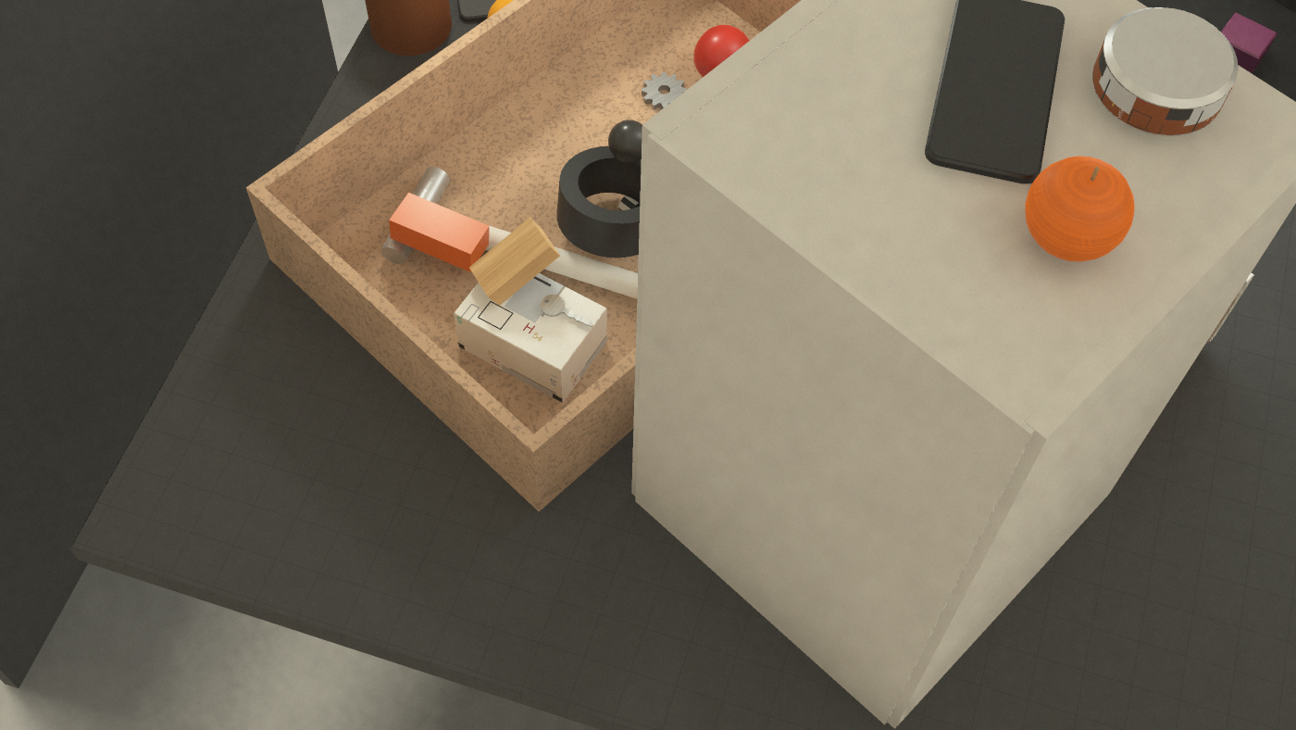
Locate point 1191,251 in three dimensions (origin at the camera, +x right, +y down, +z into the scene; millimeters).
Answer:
(332, -69, 934)

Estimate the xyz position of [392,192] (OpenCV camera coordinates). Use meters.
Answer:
(-0.269, -0.181, 1.605)

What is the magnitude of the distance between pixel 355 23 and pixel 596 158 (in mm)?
1154

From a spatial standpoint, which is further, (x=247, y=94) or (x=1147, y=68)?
(x=247, y=94)

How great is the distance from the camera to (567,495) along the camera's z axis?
1.43 m

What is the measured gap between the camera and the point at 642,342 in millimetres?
1184

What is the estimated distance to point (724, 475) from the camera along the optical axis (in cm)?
123.5

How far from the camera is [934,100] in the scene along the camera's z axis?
99.2cm

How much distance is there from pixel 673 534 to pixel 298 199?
49.8 centimetres

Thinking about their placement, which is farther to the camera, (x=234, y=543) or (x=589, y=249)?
(x=589, y=249)

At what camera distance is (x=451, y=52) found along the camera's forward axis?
1552 mm

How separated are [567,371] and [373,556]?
0.25m

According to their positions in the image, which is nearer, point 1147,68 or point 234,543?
point 1147,68

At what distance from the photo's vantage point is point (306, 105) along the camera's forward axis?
2.33 meters

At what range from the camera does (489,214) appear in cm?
159.4

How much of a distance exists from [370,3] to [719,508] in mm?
727

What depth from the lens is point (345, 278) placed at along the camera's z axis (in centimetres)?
140.9

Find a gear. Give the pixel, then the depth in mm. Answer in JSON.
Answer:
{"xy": [659, 85], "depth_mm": 1678}
